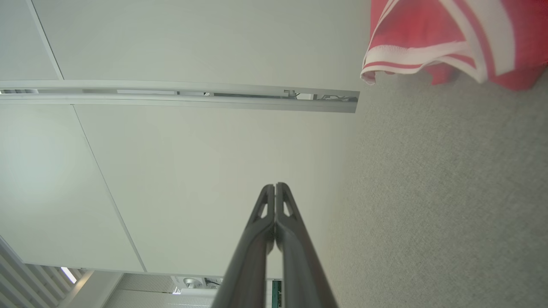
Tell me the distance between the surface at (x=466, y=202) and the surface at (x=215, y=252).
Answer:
It's about 107.6 cm.
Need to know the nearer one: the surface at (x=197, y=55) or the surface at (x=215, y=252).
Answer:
It's the surface at (x=197, y=55).
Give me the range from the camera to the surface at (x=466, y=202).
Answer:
I'd say 15.6 cm.
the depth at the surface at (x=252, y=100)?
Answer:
Around 69.4 cm.
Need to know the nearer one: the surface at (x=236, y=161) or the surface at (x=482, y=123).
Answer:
the surface at (x=482, y=123)
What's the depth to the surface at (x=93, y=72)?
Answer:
Roughly 65.1 cm.
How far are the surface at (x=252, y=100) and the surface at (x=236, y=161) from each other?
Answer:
Straight line: 24.1 cm.
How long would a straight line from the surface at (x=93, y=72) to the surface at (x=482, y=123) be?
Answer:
approx 92.1 cm
